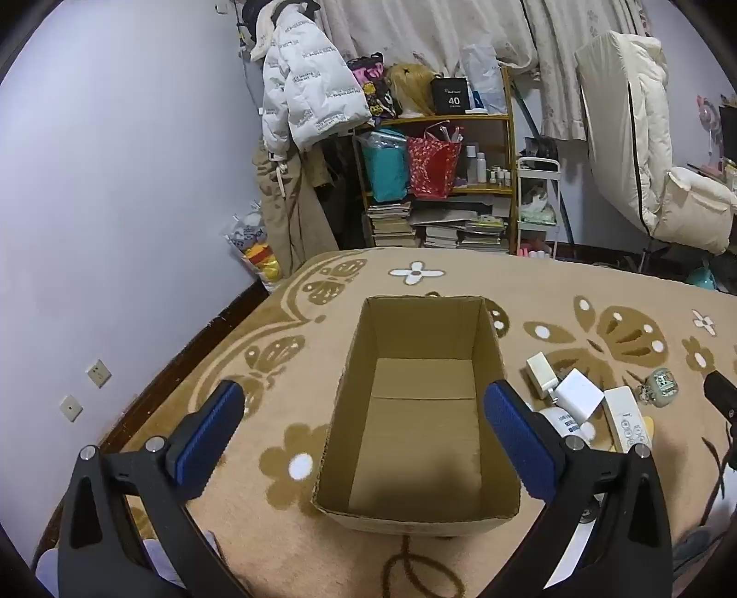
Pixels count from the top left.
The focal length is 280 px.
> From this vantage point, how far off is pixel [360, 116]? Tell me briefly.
From the viewpoint of this photo, pixel [360, 116] is 831 millimeters away.
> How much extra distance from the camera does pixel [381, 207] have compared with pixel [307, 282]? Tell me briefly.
Pixel [381, 207] is more remote from the camera than pixel [307, 282] by 579 millimeters.
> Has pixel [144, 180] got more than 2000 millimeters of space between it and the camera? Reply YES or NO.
NO
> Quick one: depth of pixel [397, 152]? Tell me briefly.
In camera coordinates, pixel [397, 152] has a depth of 1045 millimeters.
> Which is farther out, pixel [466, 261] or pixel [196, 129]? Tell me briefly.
For pixel [466, 261] versus pixel [196, 129], the deeper object is pixel [196, 129].
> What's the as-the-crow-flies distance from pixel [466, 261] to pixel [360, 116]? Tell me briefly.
Straight-line distance, pixel [466, 261] to pixel [360, 116]: 636 millimeters.
